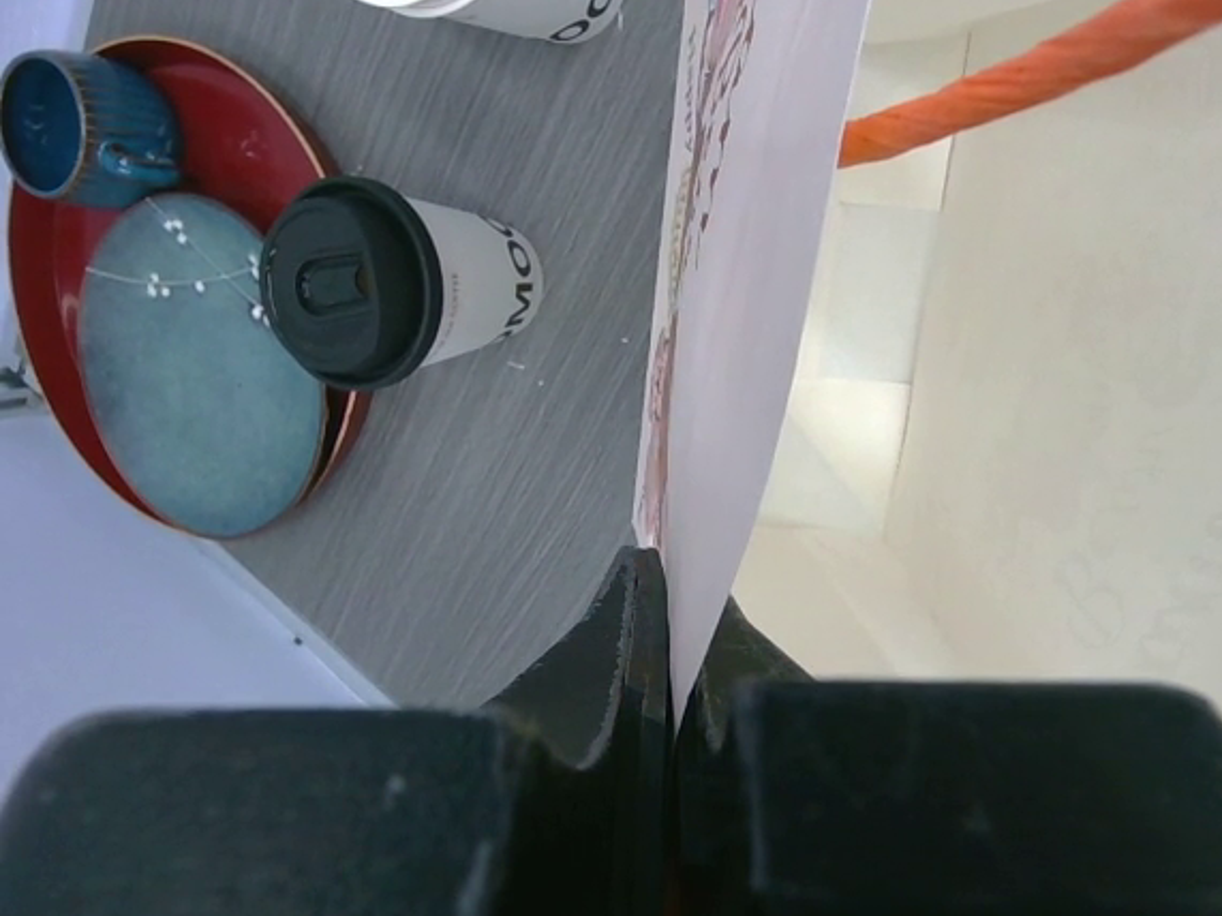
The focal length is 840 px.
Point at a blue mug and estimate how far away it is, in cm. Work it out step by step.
Location: (75, 120)
Endpoints: (90, 56), (90, 206)
Size in pixels = 206 − 56 = 150 px
Actual size ≈ 8.1 cm
Depth = focal length × actual size / size in pixels = 840 × 8.1 / 150 = 45.4 cm
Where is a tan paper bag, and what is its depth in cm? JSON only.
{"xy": [750, 260], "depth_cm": 9.9}
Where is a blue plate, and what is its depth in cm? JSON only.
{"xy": [195, 367], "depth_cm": 52.8}
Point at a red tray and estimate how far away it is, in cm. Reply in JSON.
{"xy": [43, 345], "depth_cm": 56.8}
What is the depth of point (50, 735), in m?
0.487
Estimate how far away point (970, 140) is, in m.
0.350
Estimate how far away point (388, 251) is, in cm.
32.9
